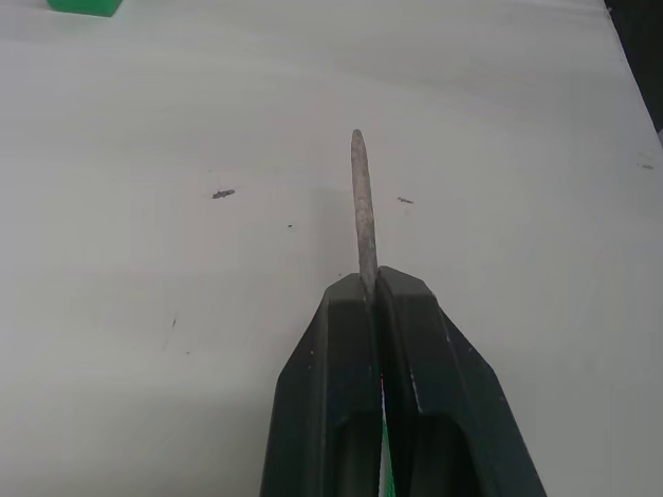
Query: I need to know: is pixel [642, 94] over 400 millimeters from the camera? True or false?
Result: False.
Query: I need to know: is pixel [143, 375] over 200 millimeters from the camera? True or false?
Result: False.
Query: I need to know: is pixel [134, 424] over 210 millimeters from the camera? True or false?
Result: False.
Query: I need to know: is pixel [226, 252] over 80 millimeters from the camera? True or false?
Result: True.
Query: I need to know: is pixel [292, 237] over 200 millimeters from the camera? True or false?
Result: False.
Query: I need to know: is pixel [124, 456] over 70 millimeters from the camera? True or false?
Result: True.
